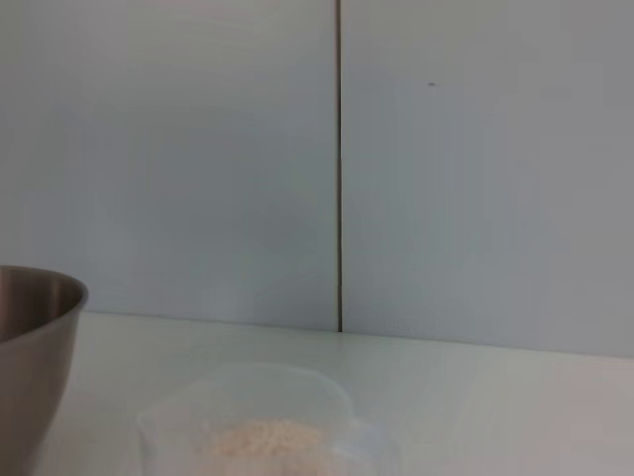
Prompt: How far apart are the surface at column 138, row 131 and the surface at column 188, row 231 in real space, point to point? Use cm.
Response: That's roughly 9.9 cm.

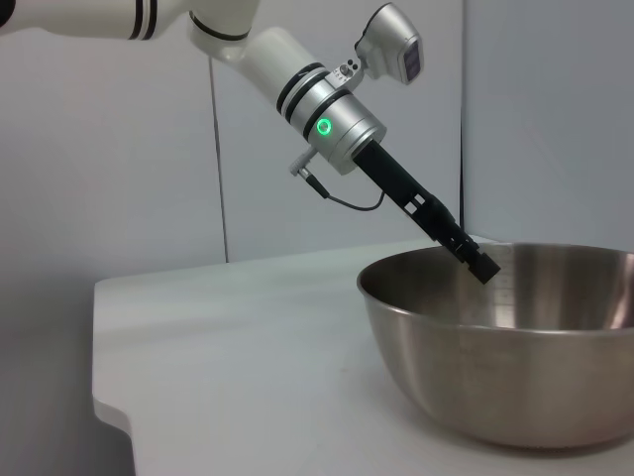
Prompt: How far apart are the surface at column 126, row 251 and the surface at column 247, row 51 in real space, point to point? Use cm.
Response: That's roughly 41.4 cm.

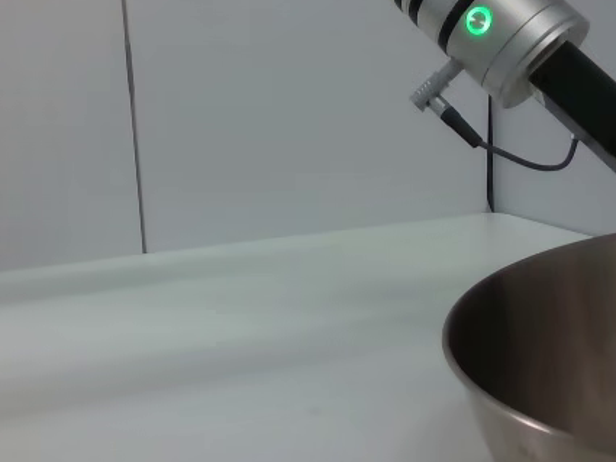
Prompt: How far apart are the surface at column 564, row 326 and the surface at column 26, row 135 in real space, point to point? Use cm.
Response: That's roughly 56.7 cm.

